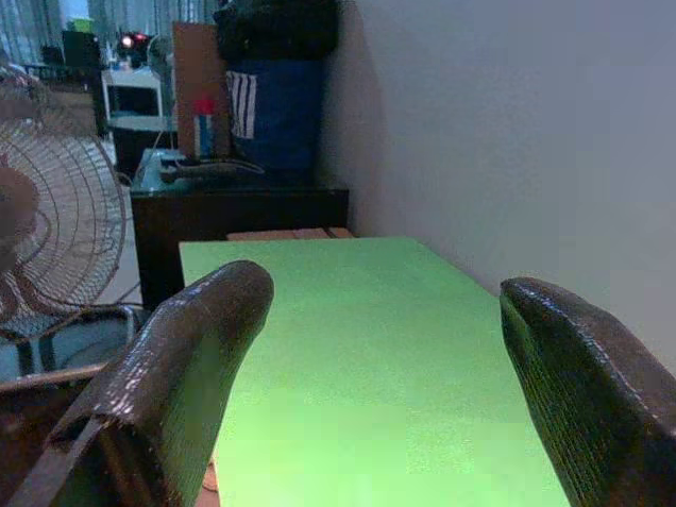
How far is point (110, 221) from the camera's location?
0.732 m

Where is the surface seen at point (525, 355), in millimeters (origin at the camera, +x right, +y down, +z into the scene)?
(39, 21, 90)

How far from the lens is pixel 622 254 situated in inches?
18.64

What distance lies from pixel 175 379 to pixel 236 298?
0.084 feet

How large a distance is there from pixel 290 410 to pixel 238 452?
0.209 feet

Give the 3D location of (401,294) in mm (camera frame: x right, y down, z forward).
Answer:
(93, 61, 636)

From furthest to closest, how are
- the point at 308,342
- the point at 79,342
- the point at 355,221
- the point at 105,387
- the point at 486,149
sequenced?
the point at 355,221, the point at 79,342, the point at 486,149, the point at 308,342, the point at 105,387

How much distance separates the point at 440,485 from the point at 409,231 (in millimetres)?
581

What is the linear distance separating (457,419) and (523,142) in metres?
0.383

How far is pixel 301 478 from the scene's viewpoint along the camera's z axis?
33.7 centimetres

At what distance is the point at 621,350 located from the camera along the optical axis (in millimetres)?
67

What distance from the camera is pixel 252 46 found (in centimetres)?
107.5

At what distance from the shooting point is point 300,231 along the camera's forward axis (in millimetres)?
1081

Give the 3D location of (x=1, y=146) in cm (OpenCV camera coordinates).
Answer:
(-50.0, -16.0, 63.9)

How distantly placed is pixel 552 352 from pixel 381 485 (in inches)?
12.16

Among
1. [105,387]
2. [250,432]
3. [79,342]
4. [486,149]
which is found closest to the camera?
[105,387]

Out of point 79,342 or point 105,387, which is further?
point 79,342

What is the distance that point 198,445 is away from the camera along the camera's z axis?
0.238 feet

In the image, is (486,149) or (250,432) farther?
(486,149)

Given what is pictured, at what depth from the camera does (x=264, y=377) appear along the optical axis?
43.8 cm

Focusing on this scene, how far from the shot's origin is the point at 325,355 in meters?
0.483

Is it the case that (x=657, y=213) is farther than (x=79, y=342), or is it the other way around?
(x=79, y=342)

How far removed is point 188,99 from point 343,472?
1.134 m
